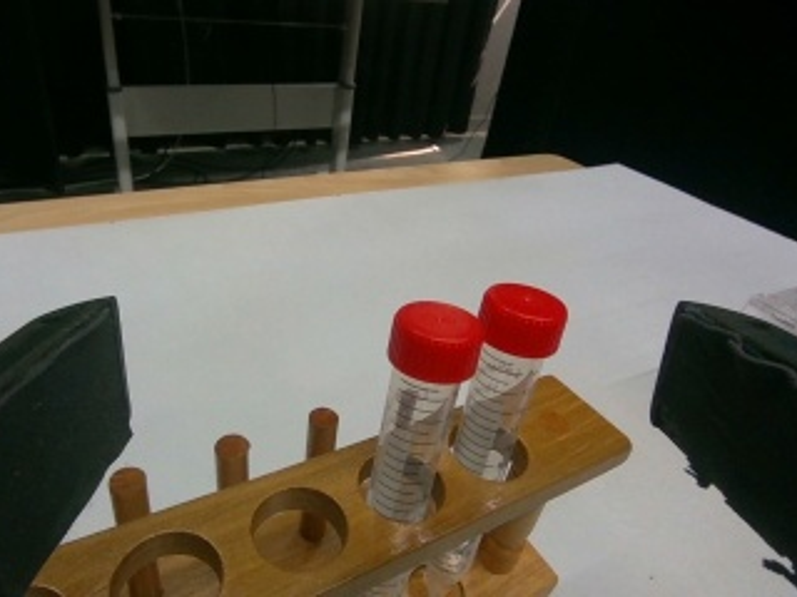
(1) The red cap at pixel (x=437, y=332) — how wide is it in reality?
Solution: 0.8 in.
